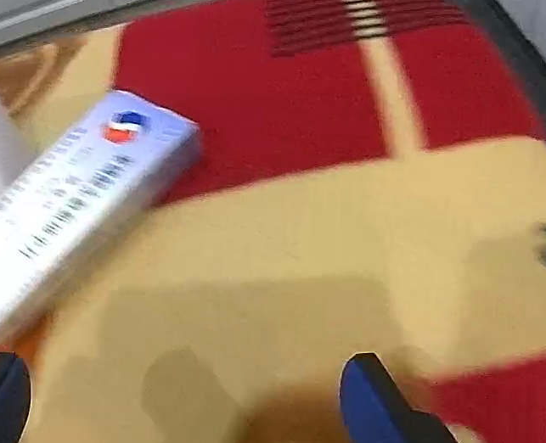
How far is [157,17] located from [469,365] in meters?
0.25

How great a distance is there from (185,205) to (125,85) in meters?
0.09

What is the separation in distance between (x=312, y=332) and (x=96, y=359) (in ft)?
0.23

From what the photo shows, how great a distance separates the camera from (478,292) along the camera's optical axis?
0.15 m

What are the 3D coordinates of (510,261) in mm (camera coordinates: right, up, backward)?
(76, -12, -155)

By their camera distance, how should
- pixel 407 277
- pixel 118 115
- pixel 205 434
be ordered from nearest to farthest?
pixel 205 434, pixel 407 277, pixel 118 115

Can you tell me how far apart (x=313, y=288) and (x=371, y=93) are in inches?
3.67

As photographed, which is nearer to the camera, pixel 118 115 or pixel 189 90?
pixel 118 115

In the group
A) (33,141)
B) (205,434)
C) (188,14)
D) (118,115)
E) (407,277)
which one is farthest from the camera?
(188,14)

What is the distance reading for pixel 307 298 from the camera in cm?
15.9

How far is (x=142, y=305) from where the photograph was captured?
16.7 centimetres

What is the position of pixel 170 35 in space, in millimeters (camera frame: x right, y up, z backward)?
(-53, 102, -269)

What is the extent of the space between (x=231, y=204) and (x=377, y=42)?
111 millimetres

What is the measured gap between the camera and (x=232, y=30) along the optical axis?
26.0 centimetres

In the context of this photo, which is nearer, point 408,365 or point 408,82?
point 408,365

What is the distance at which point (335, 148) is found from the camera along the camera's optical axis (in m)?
0.20

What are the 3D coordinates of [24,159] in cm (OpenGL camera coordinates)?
(-10.3, 2.7, -20.0)

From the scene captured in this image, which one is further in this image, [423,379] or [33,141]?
[33,141]

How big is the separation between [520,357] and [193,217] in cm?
12.0

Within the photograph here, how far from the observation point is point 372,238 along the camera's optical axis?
169mm

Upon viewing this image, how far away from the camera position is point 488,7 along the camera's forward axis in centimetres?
106.6

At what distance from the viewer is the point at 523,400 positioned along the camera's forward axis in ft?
0.42

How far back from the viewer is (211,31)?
26.3 cm
